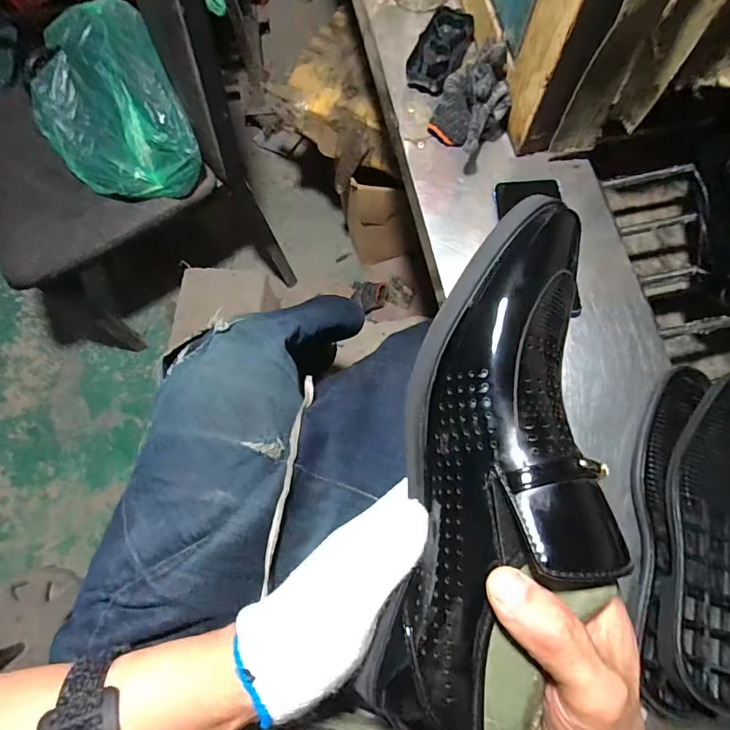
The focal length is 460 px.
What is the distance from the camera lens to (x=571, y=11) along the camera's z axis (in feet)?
1.26

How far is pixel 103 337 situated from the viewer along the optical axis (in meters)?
1.19

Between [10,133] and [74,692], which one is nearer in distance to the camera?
[74,692]

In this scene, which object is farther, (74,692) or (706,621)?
(706,621)

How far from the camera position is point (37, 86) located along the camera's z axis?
0.82 m

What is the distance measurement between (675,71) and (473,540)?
0.48m

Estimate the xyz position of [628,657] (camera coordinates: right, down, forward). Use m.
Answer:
(0.119, 0.132, 0.208)

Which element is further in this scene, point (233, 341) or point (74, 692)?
point (233, 341)

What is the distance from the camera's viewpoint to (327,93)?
902 millimetres

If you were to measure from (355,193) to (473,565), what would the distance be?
0.90 meters

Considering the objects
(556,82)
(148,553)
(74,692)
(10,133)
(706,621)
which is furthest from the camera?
(10,133)

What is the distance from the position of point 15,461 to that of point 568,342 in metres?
1.24

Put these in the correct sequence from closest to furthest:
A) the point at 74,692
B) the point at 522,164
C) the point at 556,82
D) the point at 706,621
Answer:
the point at 74,692 < the point at 706,621 < the point at 556,82 < the point at 522,164

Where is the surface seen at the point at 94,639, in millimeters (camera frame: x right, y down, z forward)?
(-190, 193, 326)

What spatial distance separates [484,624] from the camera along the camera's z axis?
0.21 m

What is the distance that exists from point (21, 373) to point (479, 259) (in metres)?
1.31

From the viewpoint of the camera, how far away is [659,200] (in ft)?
2.16

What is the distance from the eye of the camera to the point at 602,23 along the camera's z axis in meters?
0.38

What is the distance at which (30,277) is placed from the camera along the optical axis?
0.78 metres

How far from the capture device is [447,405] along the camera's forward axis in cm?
23.4

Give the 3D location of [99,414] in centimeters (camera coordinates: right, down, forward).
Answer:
(-66.4, 12.3, 115.4)

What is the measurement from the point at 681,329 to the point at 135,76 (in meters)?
0.88

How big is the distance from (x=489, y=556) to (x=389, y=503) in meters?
0.07
